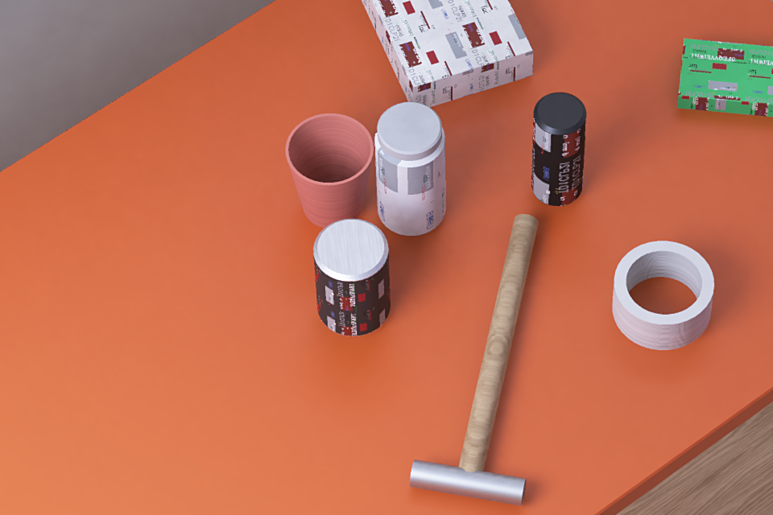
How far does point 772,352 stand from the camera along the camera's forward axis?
10.579 ft

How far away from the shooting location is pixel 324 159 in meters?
3.32

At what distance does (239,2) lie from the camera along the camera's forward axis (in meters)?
3.80

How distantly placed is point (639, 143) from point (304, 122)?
361 mm

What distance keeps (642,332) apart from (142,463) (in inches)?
20.19

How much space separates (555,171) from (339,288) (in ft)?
0.88

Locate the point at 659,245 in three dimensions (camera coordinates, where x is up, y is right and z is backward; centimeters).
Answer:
(1.3, 27.4, -324.0)

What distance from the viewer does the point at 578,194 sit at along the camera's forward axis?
332.4 cm

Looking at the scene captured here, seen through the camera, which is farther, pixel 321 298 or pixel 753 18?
pixel 753 18

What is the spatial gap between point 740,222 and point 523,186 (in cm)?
22.6

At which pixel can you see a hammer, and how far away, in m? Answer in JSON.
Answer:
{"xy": [489, 389], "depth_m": 3.177}

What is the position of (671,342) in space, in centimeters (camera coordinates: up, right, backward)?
(-8.5, 28.4, -321.7)

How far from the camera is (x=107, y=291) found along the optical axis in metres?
3.28

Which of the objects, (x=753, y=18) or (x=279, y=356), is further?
(x=753, y=18)

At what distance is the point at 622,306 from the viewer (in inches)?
126.25

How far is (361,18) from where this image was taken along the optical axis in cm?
346.7

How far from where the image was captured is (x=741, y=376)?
3209 mm

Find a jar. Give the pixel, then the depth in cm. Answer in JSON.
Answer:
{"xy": [411, 169], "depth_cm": 320.4}
